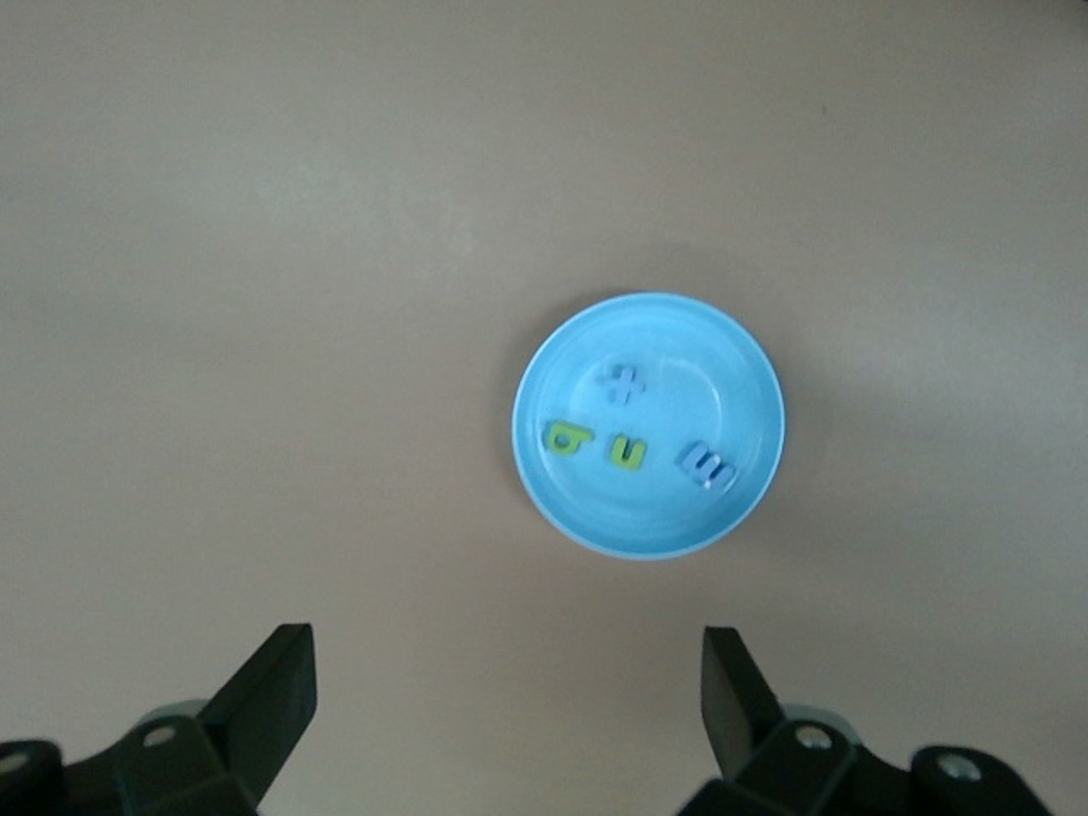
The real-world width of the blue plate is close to 20 cm.
